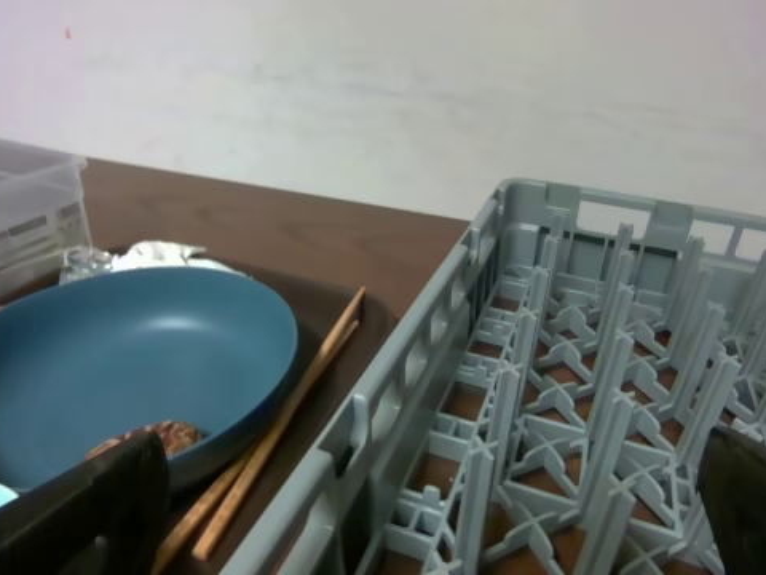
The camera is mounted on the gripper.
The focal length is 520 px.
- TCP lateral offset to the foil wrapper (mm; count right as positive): -257
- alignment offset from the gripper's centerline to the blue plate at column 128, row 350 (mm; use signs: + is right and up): [-222, -124]
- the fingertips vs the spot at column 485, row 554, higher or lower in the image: higher
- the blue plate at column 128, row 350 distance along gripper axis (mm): 241
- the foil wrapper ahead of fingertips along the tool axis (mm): 343
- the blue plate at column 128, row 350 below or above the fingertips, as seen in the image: above
